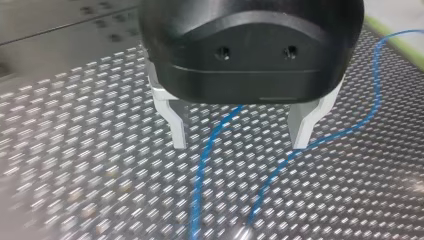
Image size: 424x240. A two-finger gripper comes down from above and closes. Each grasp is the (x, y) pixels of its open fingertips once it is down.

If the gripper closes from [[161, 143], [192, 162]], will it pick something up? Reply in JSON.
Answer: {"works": false, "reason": "misses"}

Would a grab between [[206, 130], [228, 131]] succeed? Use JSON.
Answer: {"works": false, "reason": "slips"}

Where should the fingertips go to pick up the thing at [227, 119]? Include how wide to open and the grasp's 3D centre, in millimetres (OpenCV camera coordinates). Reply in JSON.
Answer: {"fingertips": [[208, 125], [226, 137]], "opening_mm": 27, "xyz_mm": [2, 3, 372]}

